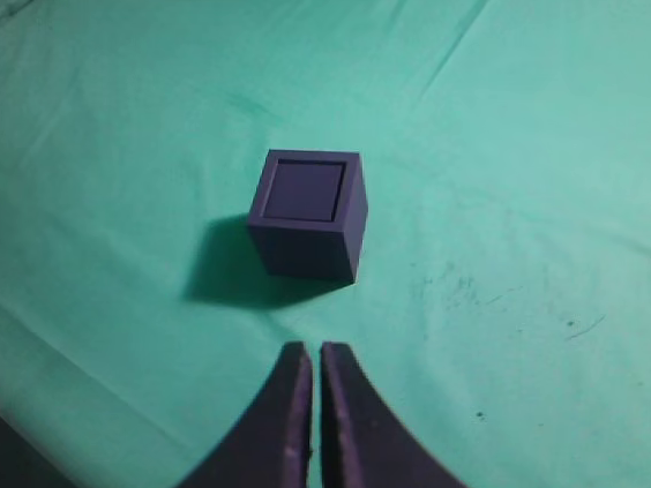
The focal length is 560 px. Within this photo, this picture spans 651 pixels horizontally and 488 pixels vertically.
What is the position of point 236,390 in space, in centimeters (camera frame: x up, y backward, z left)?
(-11.4, -44.8, 7.0)

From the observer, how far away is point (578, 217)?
485 millimetres

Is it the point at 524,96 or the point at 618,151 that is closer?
the point at 618,151

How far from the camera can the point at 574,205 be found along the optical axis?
49.2cm

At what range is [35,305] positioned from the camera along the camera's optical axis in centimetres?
52.5

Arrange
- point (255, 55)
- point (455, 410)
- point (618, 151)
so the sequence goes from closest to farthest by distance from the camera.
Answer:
point (455, 410)
point (618, 151)
point (255, 55)

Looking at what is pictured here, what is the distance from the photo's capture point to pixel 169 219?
21.79 inches

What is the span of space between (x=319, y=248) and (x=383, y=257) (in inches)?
2.84

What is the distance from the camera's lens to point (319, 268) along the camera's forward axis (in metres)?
0.472

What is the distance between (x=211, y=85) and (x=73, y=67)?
8.17 inches

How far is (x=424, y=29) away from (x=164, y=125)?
1.045ft

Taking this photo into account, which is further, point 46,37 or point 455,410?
point 46,37

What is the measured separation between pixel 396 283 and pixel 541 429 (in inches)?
5.92

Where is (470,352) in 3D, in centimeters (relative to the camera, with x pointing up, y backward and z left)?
(-8.2, -43.7, -11.0)

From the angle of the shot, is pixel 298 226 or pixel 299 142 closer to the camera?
pixel 298 226

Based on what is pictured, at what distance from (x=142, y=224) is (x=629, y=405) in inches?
17.28

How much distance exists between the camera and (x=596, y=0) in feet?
2.067

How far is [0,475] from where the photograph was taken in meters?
0.447

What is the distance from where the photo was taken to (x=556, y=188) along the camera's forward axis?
503mm

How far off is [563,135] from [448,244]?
6.45 inches

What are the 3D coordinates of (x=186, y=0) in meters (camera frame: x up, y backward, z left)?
(0.335, -0.767, 0.191)

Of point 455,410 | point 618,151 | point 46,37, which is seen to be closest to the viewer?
point 455,410

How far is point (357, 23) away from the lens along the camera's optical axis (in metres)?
0.679
